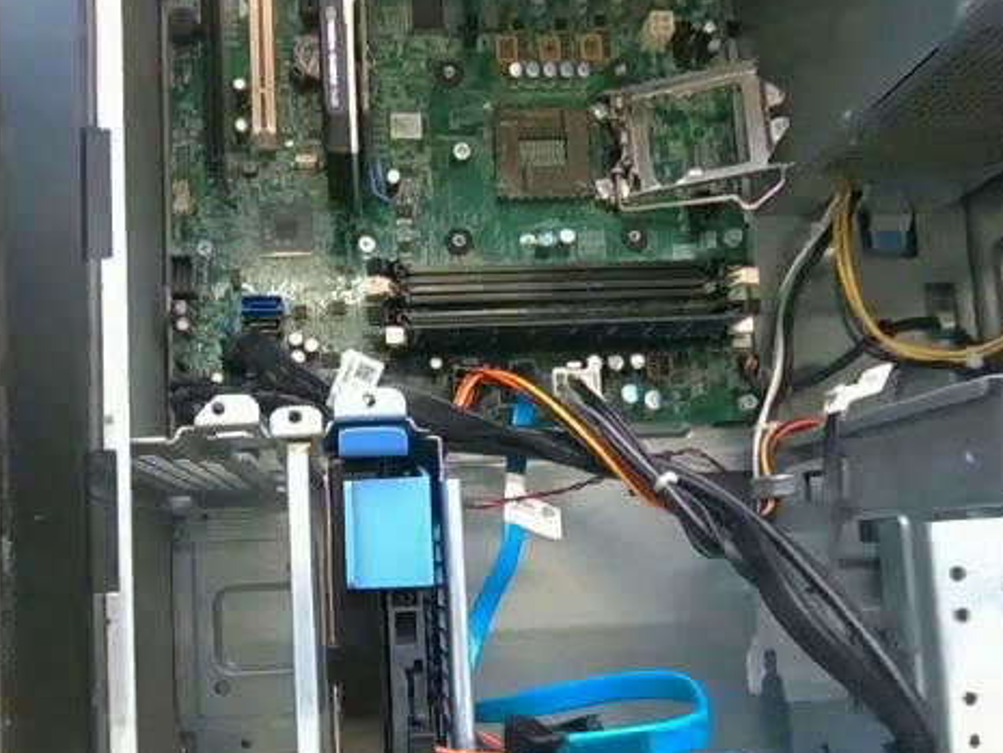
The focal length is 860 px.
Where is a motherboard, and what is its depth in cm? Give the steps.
Pixel: (449, 165)
Edges: (171, 189), (762, 189)
Size in the image = 762 - 171 = 591 px
Physical size ≈ 24.3 cm
Depth = focal length × physical size / size in the image = 860 × 24.3 / 591 = 35.4 cm
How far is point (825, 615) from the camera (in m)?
0.252
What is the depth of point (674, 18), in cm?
37.3
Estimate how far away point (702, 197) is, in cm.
35.8
